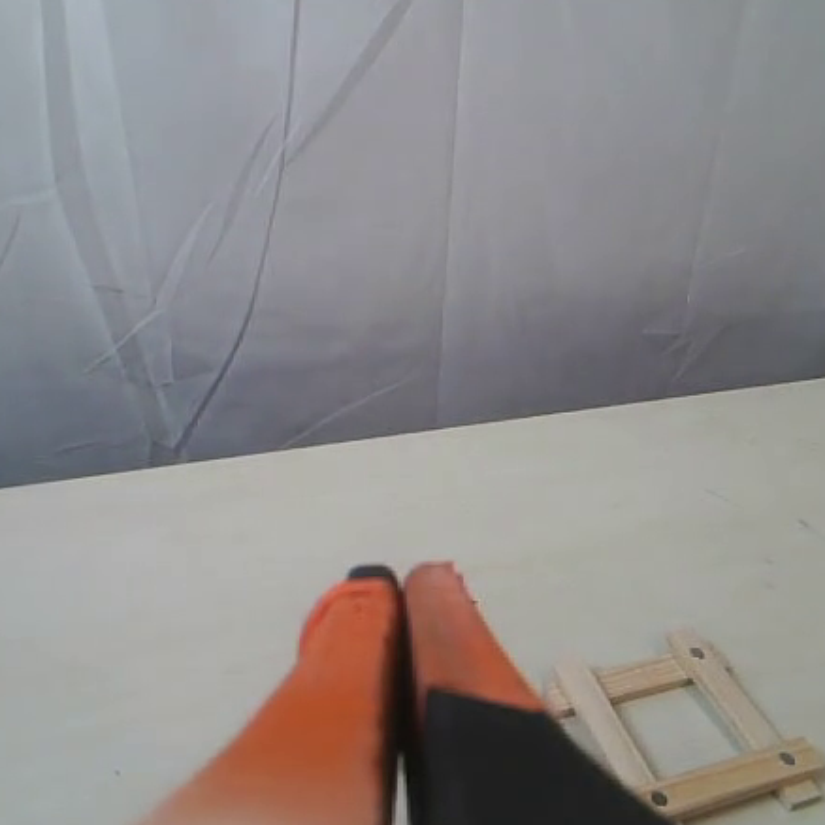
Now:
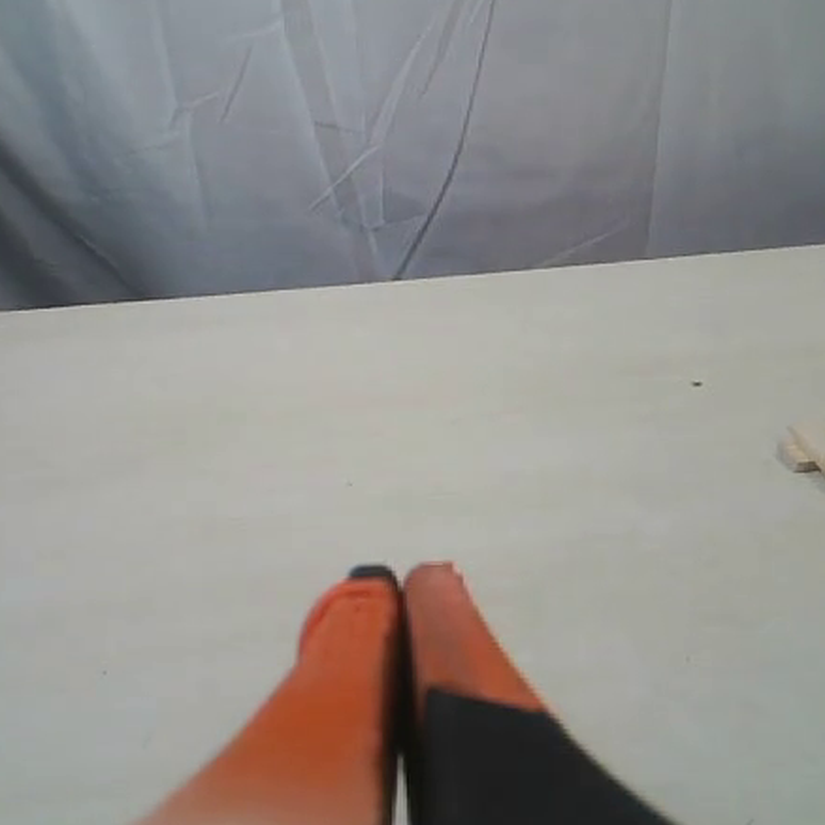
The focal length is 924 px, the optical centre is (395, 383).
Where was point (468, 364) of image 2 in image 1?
[250, 585]
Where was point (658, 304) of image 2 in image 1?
[440, 493]
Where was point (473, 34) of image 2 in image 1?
[259, 205]
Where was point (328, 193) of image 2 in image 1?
[111, 352]
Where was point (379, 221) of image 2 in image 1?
[167, 377]
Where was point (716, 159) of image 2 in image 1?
[498, 315]
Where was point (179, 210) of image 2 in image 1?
out of view
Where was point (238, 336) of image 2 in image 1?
[2, 554]
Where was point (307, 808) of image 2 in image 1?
on the gripper
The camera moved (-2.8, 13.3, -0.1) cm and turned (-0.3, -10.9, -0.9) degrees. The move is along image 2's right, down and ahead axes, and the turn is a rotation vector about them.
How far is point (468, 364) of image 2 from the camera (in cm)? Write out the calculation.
In image 1: (250, 585)
Lens distortion: small
Corrected for the turn = (250, 585) rotated by (0.3, 10.9, 0.9) degrees = (424, 577)
Parallax in y = 577 - 364 = 213 px
Pixels from centre = 577 - 383 = 194 px
Depth = (focal length * move down - pixels from centre * move ahead) / parallax = (924 * 13.3 - 194 * (-0.1)) / 213 = (12289.2 - (-19.4)) / 213 = 12308.6 / 213 = 57.8 cm
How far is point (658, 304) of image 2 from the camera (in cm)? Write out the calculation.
In image 1: (440, 493)
Lens distortion: small
Corrected for the turn = (440, 493) rotated by (0.3, 10.9, 0.9) degrees = (618, 493)
Parallax in y = 493 - 304 = 189 px
Pixels from centre = 493 - 383 = 110 px
Depth = (focal length * move down - pixels from centre * move ahead) / parallax = (924 * 13.3 - 110 * (-0.1)) / 189 = (12289.2 - (-11)) / 189 = 12300.2 / 189 = 65.1 cm
